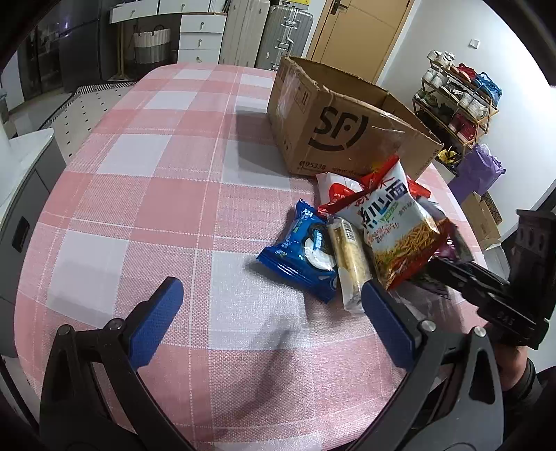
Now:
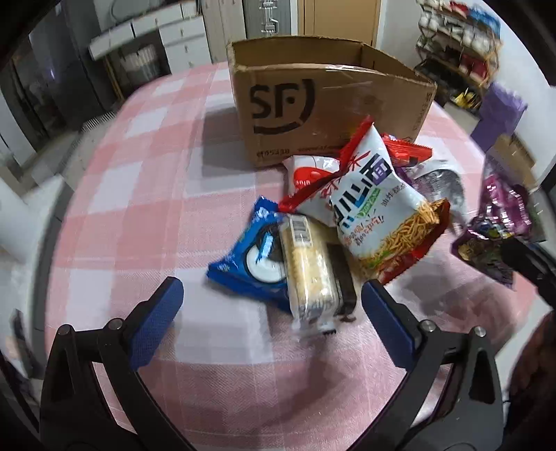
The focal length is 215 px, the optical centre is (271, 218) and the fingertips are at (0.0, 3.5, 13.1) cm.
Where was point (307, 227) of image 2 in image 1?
[351, 229]
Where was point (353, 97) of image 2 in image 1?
[387, 139]
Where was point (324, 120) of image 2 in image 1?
[361, 151]
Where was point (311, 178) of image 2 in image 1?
[343, 193]
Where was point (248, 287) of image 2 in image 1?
[297, 273]
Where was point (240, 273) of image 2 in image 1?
[297, 259]
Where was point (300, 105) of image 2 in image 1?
[351, 134]
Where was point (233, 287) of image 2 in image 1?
[281, 272]
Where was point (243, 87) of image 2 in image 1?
[319, 105]
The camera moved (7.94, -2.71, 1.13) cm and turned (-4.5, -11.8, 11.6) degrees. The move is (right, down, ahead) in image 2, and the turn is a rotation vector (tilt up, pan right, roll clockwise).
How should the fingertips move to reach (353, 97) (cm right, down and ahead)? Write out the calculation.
Match in image 1: (387, 139)
Lens distortion: too large to triangulate
Estimated depth ≈ 16.5 cm
Right of the camera ≈ 7.5 cm
Down from the camera ≈ -11.2 cm
Offset = (right, down, depth) - fingertips = (7.5, -11.2, 16.5) - (0.0, 3.5, 13.1) = (7.5, -14.7, 3.4) cm
Would closing now pinch that exact spot? no
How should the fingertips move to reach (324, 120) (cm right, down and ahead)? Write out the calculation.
Match in image 1: (361, 151)
Lens distortion: too large to triangulate
Estimated depth ≈ 18.7 cm
Right of the camera ≈ 5.1 cm
Down from the camera ≈ -9.4 cm
Offset = (right, down, depth) - fingertips = (5.1, -9.4, 18.7) - (0.0, 3.5, 13.1) = (5.1, -12.9, 5.6) cm
Would closing now pinch that exact spot? no
